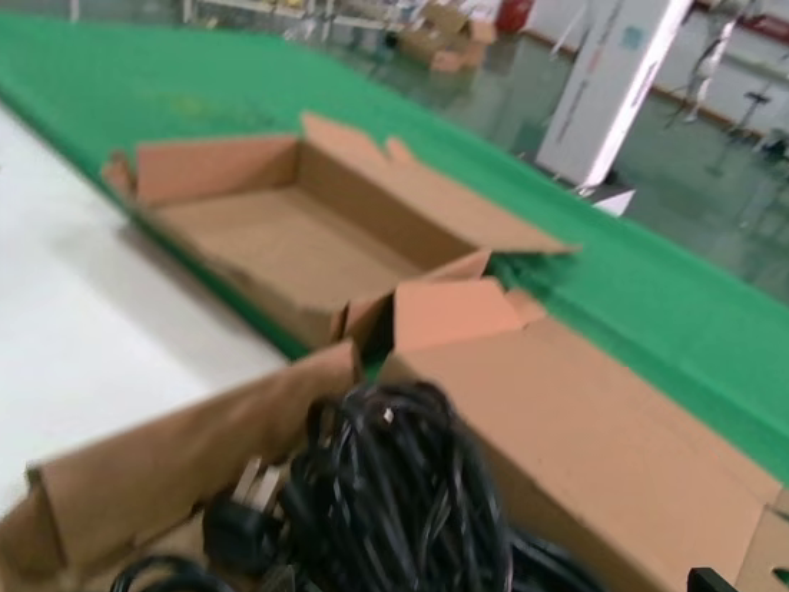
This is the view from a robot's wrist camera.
> I'm curious how long the plug is.
About 5.5 centimetres.
> how wide would u say the plug is
About 3.5 centimetres.
